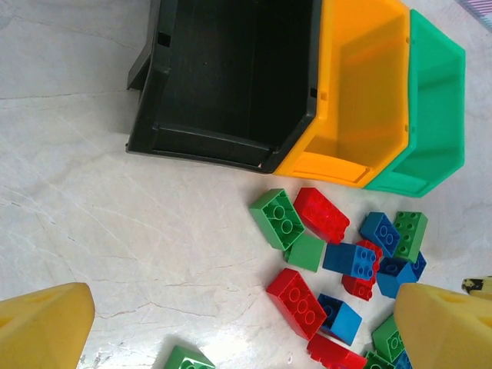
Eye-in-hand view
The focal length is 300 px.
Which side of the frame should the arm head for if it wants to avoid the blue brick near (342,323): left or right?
left
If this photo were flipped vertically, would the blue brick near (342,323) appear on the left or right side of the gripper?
right
